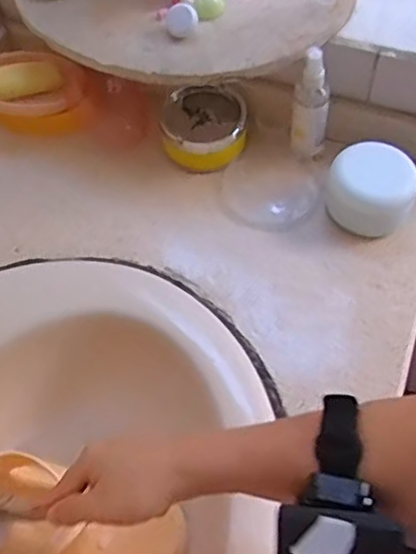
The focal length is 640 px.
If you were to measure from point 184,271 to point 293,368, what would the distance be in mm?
151

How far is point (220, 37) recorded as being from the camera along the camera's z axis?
64.4 cm

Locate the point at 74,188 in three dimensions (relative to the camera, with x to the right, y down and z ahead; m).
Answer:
(-0.152, -0.102, 0.716)

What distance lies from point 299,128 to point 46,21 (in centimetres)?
30.6

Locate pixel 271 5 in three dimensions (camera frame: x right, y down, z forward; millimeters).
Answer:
(69, -299, 670)

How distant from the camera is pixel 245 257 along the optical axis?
2.209 ft

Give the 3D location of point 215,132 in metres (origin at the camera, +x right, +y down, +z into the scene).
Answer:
(0.008, -0.165, 0.708)

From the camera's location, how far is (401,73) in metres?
0.650

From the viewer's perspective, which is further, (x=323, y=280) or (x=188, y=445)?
(x=323, y=280)

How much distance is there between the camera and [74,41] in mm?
656

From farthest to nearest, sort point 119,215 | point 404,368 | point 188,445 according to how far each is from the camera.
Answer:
point 119,215
point 404,368
point 188,445

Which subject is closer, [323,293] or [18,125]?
[323,293]

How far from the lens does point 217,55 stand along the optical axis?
62.8 centimetres

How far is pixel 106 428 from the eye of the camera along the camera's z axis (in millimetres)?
655

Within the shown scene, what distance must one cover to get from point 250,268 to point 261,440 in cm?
27.3

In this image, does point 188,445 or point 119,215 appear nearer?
point 188,445

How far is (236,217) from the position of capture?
70.1 centimetres

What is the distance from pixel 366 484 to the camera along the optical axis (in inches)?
14.99

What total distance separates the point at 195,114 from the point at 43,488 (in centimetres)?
42.9

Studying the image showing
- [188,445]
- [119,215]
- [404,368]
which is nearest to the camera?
[188,445]

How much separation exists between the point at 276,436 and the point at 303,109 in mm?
395

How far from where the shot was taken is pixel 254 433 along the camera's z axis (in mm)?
420

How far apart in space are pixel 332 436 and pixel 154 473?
118 millimetres
